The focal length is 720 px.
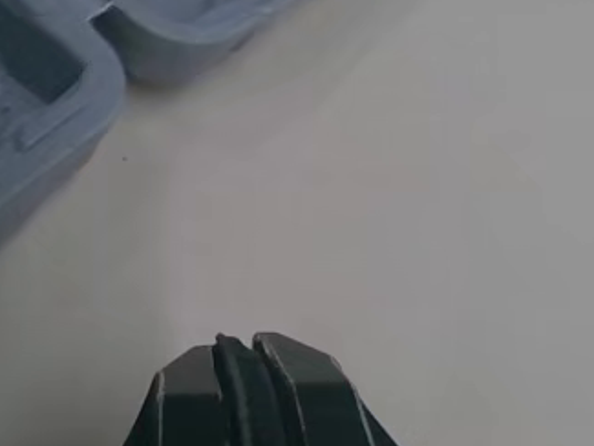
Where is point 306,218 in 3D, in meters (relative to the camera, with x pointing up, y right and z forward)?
(0.001, 0.002, 0.172)

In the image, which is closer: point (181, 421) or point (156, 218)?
point (181, 421)

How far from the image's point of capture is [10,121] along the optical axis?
14.0 centimetres

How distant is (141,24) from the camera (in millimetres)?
145

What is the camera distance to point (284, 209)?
0.171 metres

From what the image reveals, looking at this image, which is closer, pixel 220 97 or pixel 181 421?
pixel 181 421

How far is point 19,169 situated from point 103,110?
2.0 centimetres

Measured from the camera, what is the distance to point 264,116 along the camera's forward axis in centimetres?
18.2

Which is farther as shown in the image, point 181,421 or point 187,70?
point 187,70

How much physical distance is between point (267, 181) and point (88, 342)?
5.9 centimetres

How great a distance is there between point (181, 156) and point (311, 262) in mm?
38

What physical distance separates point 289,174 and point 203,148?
0.071 ft

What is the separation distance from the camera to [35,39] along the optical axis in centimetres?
13.8

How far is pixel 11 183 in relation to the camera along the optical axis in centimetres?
11.7

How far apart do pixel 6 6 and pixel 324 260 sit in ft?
0.279

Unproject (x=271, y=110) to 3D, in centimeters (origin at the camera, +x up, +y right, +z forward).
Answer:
(2.7, -0.7, 18.4)

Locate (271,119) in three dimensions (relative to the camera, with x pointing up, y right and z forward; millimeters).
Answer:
(25, -7, 183)

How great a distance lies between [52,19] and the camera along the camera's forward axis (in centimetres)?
13.8

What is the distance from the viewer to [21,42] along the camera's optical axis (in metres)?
0.140

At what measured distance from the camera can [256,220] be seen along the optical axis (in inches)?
6.53

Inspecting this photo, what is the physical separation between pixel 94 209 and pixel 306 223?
4.9cm
